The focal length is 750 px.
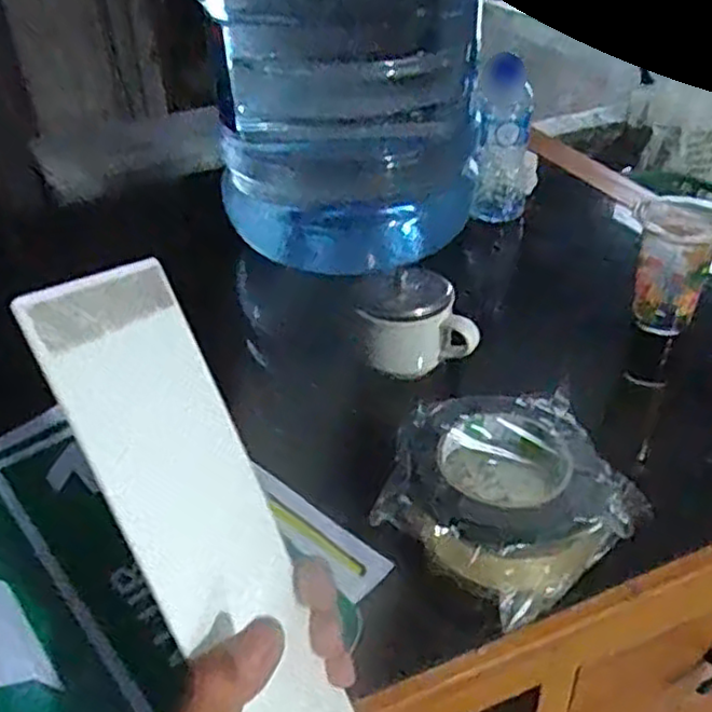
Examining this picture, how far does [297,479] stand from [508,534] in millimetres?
496

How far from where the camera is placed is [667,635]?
0.52m

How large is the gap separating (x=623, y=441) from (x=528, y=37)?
7.382 ft

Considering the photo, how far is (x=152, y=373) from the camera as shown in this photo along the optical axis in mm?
316

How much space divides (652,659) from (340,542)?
248mm

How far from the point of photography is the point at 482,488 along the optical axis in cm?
47.7

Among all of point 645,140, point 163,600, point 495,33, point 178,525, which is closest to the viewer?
point 163,600

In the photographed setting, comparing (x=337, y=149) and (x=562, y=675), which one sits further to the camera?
(x=337, y=149)

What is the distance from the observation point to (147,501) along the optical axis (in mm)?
294

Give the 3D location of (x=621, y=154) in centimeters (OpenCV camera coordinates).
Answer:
(65.5, -49.5, 184.3)

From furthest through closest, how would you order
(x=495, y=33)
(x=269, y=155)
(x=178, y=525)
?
(x=495, y=33), (x=269, y=155), (x=178, y=525)

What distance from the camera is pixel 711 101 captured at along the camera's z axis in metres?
1.75

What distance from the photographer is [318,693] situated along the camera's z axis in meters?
0.36

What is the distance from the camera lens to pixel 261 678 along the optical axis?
271 mm

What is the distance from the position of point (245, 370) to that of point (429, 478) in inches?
17.85

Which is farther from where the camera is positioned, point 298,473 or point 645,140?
point 645,140

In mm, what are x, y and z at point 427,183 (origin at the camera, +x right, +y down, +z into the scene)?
(73, -174, 757)

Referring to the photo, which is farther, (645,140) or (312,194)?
(645,140)

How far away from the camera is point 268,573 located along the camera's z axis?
0.35 meters

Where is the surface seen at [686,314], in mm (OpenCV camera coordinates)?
(264, -33, 598)

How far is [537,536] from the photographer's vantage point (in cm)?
42.8

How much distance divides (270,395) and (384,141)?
1.060ft

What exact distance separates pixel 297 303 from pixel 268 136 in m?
0.21
